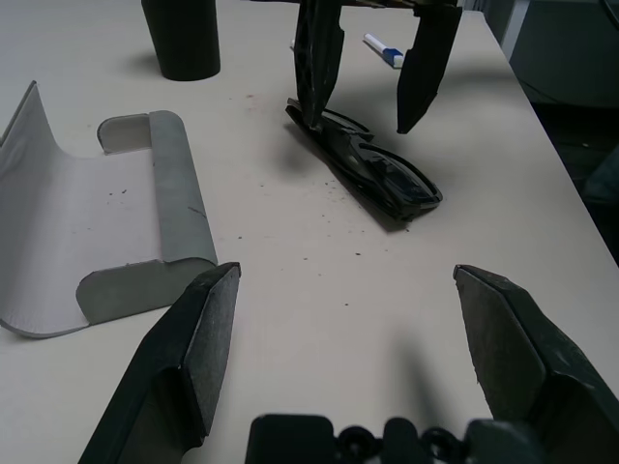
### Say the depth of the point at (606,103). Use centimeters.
Around 193.7 centimeters

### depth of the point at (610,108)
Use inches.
Around 76.5 inches

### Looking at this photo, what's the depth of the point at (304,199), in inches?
Around 8.9 inches

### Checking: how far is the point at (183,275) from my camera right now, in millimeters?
Around 163 millimeters

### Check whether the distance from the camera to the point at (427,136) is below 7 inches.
No

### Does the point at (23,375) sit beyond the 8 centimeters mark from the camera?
Yes

